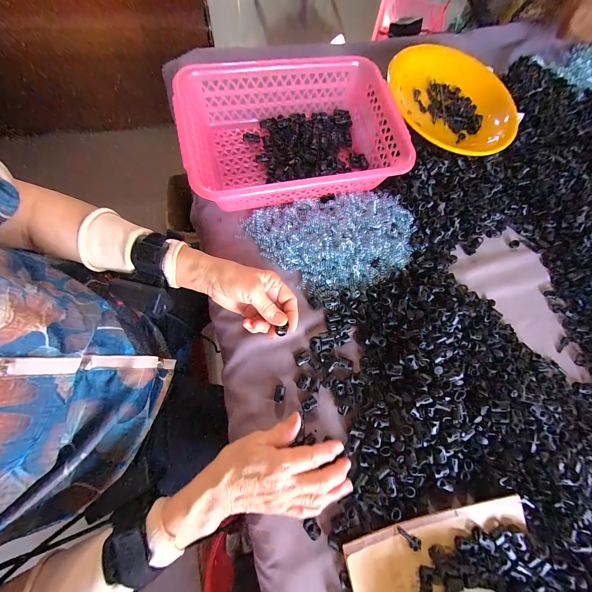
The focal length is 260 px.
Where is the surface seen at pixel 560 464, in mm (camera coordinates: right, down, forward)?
(304, 194, 295)

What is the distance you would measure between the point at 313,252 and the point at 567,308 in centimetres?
41.0

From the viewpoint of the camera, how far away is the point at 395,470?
0.30 meters

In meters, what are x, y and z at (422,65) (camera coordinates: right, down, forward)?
(0.232, -0.422, 0.469)

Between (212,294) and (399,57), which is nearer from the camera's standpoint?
(212,294)

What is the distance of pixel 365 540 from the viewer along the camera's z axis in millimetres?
280

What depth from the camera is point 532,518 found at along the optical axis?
0.29m

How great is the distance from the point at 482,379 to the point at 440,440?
0.10 meters

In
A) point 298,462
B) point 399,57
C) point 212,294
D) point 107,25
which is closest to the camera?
point 298,462

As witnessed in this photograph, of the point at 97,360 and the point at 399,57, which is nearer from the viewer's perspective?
the point at 97,360

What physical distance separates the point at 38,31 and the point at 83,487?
0.96 meters

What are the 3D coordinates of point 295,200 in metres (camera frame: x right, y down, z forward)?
(-0.001, -0.142, 0.380)

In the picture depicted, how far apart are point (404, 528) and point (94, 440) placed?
0.34 metres

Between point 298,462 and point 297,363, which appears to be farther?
point 297,363

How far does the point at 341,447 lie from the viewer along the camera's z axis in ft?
0.97

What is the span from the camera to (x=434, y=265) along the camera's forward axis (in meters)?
0.38

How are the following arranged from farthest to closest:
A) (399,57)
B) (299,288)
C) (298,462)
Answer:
(399,57) > (299,288) > (298,462)

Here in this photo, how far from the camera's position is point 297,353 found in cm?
33.9

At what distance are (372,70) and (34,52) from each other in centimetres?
81.7

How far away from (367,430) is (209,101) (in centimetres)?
51.5

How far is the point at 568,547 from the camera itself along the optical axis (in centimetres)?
27.9

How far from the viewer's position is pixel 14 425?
18.6 cm

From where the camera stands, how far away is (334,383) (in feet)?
1.08
